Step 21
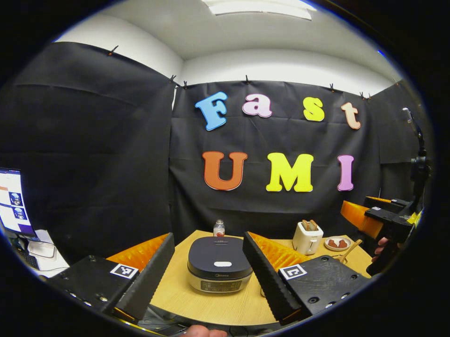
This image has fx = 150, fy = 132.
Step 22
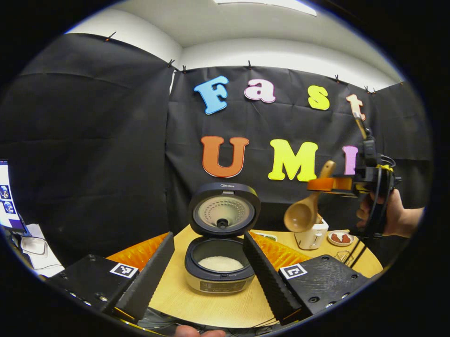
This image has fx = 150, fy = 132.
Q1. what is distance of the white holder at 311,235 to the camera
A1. 521 mm

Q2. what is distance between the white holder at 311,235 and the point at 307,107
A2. 881 mm

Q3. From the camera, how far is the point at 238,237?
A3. 506 mm

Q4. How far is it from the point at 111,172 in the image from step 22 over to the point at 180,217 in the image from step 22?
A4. 598 mm

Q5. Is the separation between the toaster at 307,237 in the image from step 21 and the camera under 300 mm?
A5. No

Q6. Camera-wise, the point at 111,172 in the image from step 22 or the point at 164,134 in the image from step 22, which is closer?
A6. The point at 111,172 in the image from step 22

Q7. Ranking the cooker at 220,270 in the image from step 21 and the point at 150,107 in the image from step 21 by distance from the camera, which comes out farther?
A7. The point at 150,107 in the image from step 21

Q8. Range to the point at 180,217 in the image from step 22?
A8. 993 mm

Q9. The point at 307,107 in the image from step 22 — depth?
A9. 834 mm

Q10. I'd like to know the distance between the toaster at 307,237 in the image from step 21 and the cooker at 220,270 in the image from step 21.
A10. 473 mm

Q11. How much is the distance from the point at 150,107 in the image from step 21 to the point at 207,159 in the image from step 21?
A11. 584 mm

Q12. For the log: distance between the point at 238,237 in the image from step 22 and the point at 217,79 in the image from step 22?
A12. 1109 mm

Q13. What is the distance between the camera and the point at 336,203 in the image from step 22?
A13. 786 mm

